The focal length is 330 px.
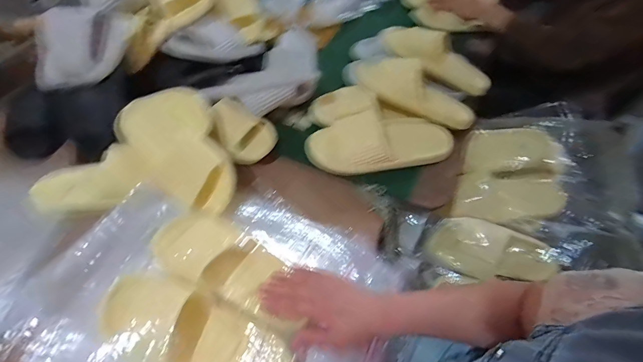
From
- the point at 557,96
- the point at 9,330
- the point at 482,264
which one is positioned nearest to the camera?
the point at 9,330

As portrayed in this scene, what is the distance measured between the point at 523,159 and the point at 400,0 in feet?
1.981

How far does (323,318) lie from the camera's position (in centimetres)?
43.3

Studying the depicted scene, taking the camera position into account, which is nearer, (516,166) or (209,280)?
(209,280)

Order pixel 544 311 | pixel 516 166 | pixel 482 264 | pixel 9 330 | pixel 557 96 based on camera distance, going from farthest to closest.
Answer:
pixel 557 96 → pixel 516 166 → pixel 482 264 → pixel 9 330 → pixel 544 311

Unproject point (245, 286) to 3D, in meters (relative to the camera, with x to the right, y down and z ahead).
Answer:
(-0.110, 0.151, 0.470)

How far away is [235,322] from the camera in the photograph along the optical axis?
430 millimetres

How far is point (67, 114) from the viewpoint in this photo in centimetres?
60.9

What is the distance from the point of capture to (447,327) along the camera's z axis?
0.418m

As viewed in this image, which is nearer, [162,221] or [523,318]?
[523,318]

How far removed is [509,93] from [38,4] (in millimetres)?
2523

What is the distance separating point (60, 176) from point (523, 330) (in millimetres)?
719

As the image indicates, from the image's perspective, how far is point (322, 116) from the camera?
67.2 centimetres

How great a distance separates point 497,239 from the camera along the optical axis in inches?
24.59

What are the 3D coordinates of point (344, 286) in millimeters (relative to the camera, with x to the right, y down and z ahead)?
(32, 146, 456)

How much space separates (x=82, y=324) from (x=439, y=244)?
585 millimetres

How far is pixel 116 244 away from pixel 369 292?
390 mm

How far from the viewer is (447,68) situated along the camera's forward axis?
693 mm

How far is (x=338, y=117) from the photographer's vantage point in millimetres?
660

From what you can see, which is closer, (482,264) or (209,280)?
(209,280)

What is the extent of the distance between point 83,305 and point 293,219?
0.312 meters

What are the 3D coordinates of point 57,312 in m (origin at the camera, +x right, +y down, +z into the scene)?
(-0.352, 0.175, 0.437)

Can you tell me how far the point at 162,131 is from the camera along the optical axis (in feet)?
1.857
